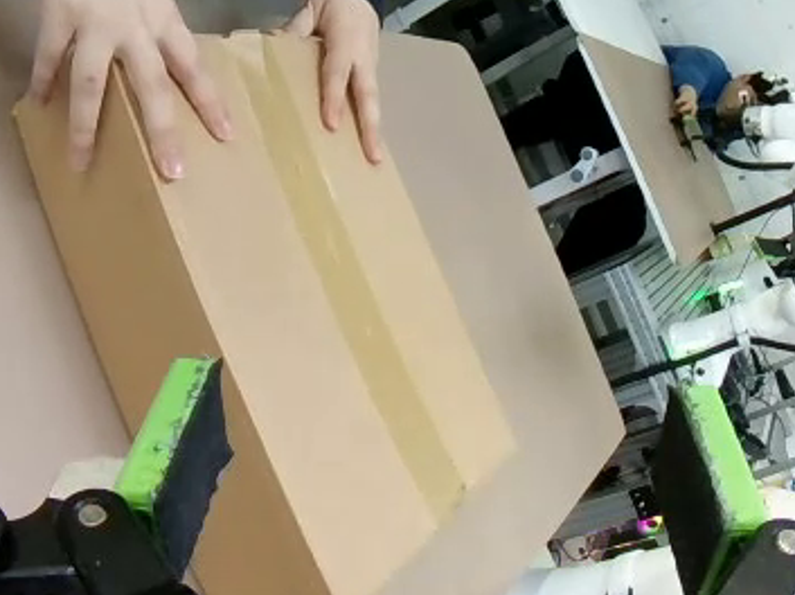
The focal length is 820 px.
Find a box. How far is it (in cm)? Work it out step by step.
Pixel: (282, 262)
Endpoints: (180, 100), (384, 581)
Size in the image = √((384 - 180)² + (581 - 100)²) = 522 px
Physical size ≈ 30.2 cm
Distance = focal length × physical size / size in the image = 820 × 30.2 / 522 = 47.4 cm
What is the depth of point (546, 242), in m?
1.08
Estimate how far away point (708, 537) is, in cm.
10.4
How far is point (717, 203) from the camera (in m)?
2.29
